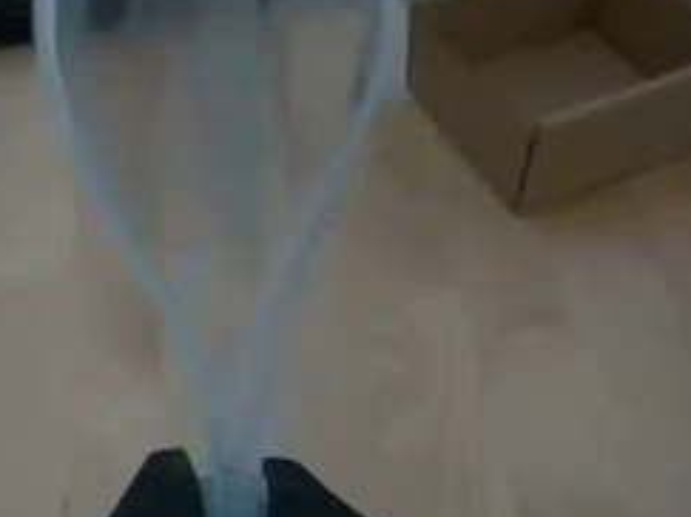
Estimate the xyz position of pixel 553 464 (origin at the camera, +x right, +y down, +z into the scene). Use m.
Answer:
(0.075, 0.078, 0.368)

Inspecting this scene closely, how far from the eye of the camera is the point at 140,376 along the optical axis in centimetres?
39.1

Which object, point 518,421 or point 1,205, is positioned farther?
point 1,205

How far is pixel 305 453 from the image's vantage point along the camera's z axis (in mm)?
369

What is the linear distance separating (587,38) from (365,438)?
26.0cm

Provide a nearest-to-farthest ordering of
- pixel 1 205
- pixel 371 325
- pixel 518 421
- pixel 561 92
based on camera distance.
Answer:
pixel 518 421, pixel 371 325, pixel 1 205, pixel 561 92

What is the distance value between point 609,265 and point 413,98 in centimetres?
13.3

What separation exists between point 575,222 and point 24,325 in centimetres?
25.3

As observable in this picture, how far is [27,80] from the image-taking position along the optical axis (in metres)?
0.52

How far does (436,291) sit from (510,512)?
0.11 m

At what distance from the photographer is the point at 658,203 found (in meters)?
0.45

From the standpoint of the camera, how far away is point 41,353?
1.309 feet

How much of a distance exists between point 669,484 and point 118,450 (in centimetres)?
20.7

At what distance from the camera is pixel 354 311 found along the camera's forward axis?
0.41 m

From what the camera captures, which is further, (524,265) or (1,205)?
(1,205)

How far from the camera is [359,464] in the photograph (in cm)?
36.6

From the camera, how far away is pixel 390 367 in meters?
0.40

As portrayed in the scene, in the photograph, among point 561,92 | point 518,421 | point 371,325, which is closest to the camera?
point 518,421

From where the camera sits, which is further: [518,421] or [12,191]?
[12,191]

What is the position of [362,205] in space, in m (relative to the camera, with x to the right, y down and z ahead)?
(0.006, -0.024, 0.455)

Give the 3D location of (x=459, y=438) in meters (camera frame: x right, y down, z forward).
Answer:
(0.042, 0.071, 0.374)

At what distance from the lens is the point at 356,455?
368 millimetres

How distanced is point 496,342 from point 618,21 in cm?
19.4
